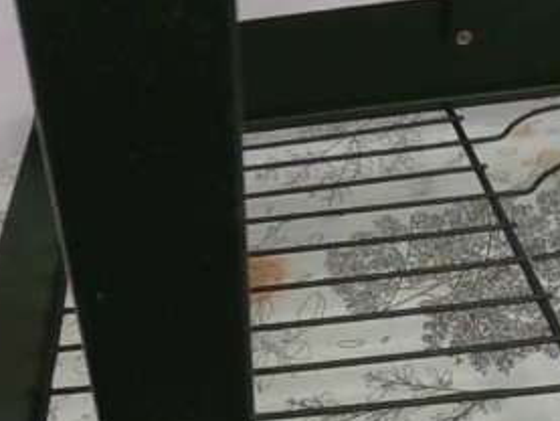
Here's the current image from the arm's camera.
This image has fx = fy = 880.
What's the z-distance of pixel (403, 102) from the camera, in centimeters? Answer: It's about 38.1 cm away.
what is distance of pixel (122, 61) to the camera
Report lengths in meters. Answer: Roughly 0.050 m from the viewpoint.
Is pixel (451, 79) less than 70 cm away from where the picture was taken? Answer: Yes.
